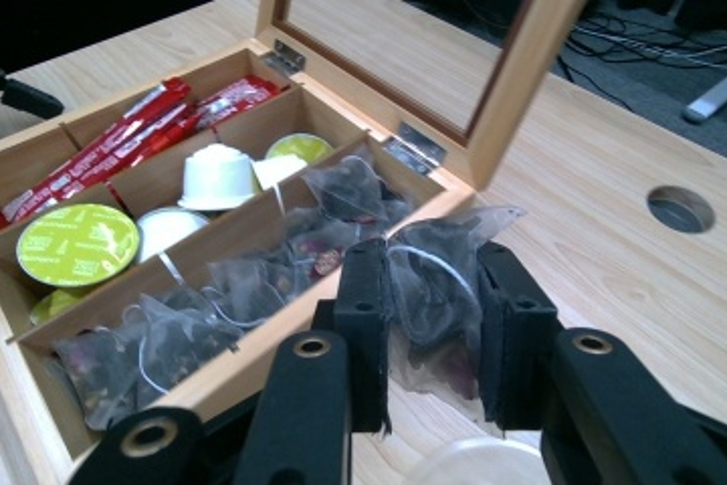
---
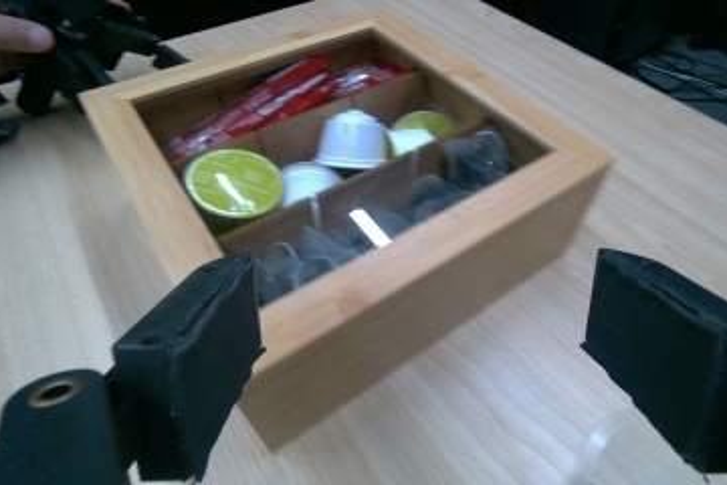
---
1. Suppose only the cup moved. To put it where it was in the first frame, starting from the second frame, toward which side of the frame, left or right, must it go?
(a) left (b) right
a
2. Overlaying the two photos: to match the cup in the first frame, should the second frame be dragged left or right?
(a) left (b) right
a
